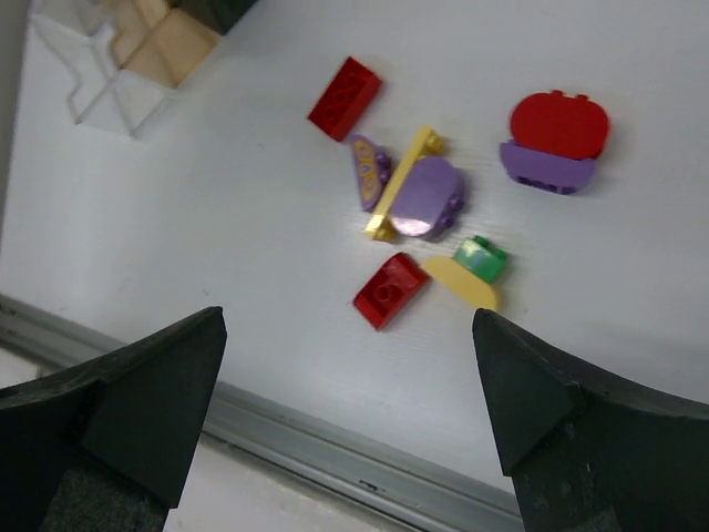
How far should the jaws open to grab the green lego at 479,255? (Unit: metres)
Best guess: 0.034 m.
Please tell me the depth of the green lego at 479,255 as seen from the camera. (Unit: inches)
Estimated at 12.1 in.
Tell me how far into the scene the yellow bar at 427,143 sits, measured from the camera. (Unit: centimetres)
It's 32.6 cm away.
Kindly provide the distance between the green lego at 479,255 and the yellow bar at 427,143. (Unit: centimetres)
They're about 9.3 cm apart.
